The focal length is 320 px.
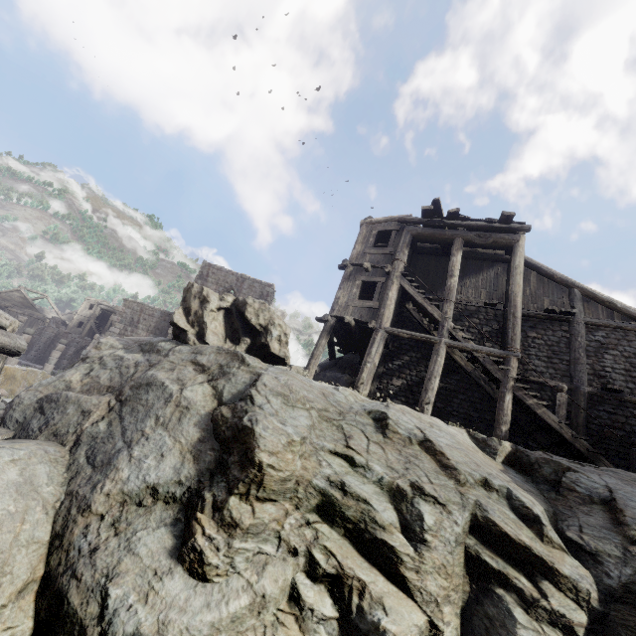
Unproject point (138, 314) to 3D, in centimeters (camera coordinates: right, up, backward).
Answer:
(-1405, 27, -2491)

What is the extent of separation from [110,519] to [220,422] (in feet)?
7.65

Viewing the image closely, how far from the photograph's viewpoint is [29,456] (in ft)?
20.3

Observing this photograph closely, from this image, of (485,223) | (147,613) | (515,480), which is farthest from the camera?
(485,223)

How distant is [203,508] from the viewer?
17.7 feet

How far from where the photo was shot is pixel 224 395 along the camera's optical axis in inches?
293

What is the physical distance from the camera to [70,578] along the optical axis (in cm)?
482

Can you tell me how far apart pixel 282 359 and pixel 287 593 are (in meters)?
5.66

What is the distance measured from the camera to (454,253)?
1329 cm

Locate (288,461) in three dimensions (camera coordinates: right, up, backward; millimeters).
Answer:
(-529, -2593, -5742)

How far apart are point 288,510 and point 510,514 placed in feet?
14.0

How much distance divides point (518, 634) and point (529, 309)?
1174cm

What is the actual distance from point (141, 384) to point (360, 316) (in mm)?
8448

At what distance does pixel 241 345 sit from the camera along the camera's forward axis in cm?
969

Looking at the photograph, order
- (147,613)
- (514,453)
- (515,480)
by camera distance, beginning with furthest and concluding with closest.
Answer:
(514,453)
(515,480)
(147,613)

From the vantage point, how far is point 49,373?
22688mm

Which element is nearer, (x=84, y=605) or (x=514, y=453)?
(x=84, y=605)

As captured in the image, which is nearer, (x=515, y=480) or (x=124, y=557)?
(x=124, y=557)

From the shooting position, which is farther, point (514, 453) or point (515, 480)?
point (514, 453)

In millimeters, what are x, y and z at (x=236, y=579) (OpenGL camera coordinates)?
(-1235, -3943, -4789)

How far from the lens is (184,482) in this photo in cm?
589

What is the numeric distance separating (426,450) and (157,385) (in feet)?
21.6

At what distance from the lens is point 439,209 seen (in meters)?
13.7
